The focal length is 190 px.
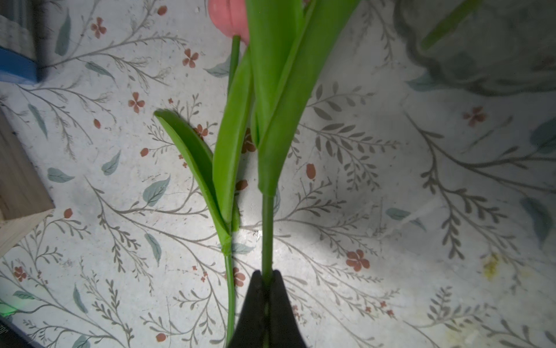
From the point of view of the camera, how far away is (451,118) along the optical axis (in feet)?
0.356

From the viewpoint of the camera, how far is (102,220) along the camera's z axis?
0.554 feet

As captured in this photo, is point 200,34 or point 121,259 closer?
point 200,34

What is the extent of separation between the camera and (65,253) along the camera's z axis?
182 millimetres

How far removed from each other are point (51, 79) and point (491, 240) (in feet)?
1.101

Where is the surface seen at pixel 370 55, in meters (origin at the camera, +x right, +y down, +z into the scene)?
(0.059, -0.063, 0.114)

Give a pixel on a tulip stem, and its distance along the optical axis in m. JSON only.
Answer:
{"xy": [267, 229], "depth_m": 0.083}

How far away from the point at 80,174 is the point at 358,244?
0.230 m

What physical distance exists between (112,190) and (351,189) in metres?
0.189

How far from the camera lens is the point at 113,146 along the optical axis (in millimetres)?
159

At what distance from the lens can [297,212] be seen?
132 mm

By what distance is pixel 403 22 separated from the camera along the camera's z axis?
0.108 metres

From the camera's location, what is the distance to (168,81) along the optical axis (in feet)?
0.469

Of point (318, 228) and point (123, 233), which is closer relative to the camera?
point (318, 228)

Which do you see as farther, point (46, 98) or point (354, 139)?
point (46, 98)

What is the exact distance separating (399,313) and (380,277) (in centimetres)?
2.5

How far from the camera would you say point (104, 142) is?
16.1 cm

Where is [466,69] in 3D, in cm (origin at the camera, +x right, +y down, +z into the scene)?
(10.5, -5.0, 10.3)
